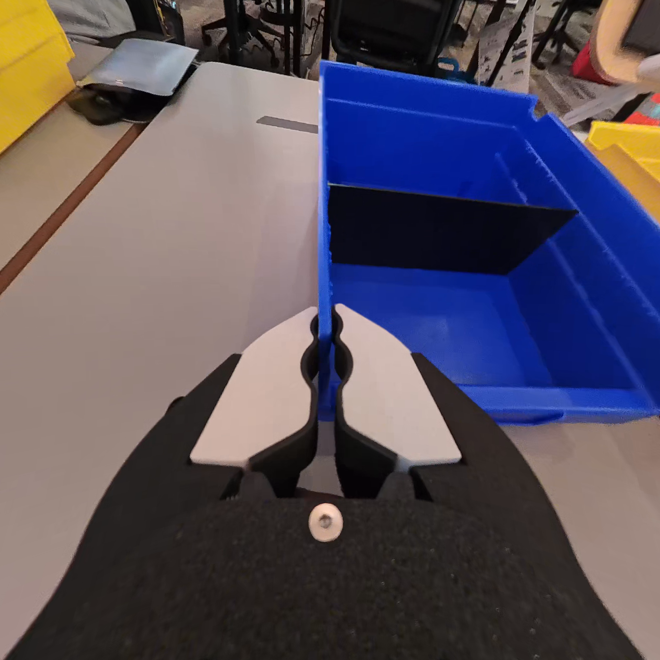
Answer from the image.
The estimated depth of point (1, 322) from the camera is 19.3 cm.
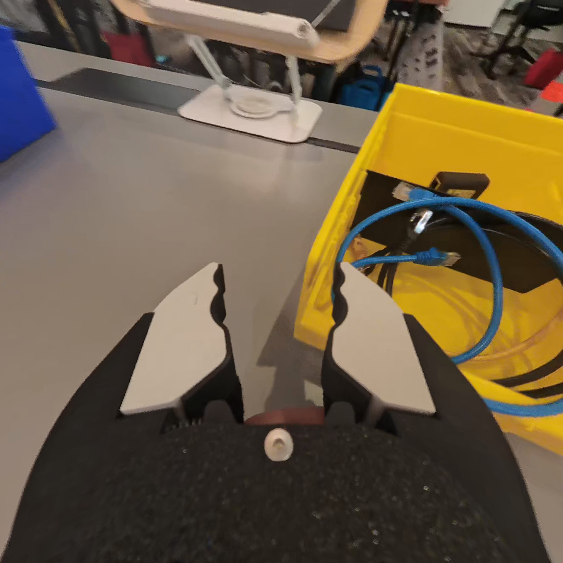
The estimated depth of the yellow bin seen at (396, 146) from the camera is 30.2 cm.
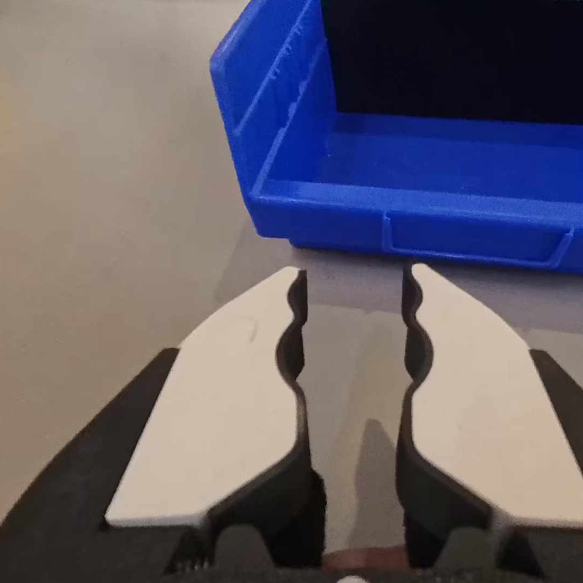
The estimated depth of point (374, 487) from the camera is 16.4 cm.
